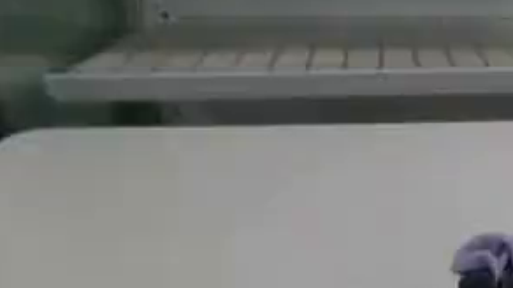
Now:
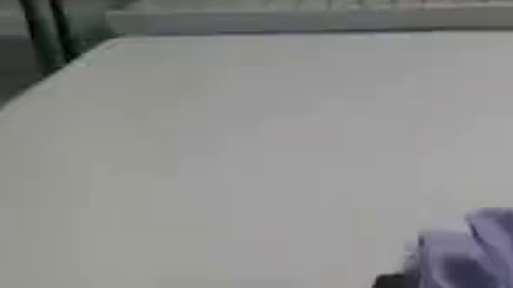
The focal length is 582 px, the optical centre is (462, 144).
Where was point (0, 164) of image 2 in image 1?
out of view
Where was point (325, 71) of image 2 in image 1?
[291, 186]
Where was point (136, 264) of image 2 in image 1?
out of view
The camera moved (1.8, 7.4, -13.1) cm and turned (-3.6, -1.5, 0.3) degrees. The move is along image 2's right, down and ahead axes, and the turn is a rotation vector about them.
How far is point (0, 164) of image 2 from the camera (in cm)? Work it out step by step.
Same point in image 1: out of view, so can't triangulate
Estimated depth ≈ 37.4 cm
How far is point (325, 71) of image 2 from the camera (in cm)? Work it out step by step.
Same point in image 1: (291, 186)
Lens distortion: small
With the camera's turn undone = (291, 186) rotated by (3.6, 1.5, -0.3) degrees = (308, 150)
Parallax in y = 150 − 71 = 79 px
Pixels from centre = 150 − 144 = 6 px
Depth = (focal length × move down − pixels from centre × move ahead) / parallax = (582 × 7.4 − 6 × (-13.1)) / 79 = (4306.8 − (-78.6)) / 79 = 4385.4 / 79 = 55.5 cm
